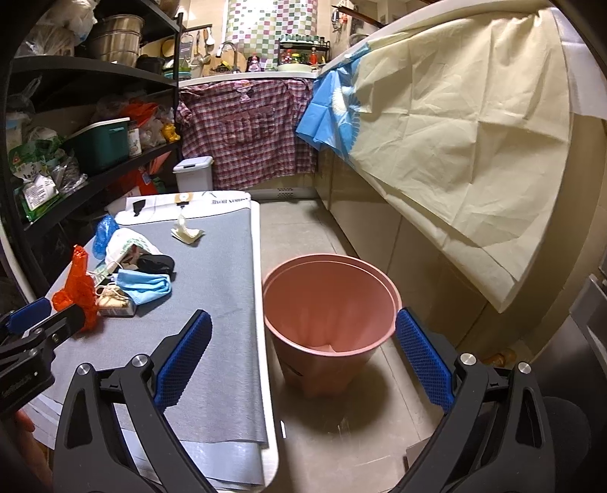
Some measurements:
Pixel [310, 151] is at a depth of one hundred twenty-seven centimetres.
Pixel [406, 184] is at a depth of thirty-eight centimetres.
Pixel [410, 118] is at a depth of thirty-six centimetres.
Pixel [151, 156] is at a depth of eighty centimetres.
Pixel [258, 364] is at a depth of twenty-three centimetres.
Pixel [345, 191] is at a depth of eighty-nine centimetres.
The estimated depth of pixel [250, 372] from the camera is twenty-one centimetres.
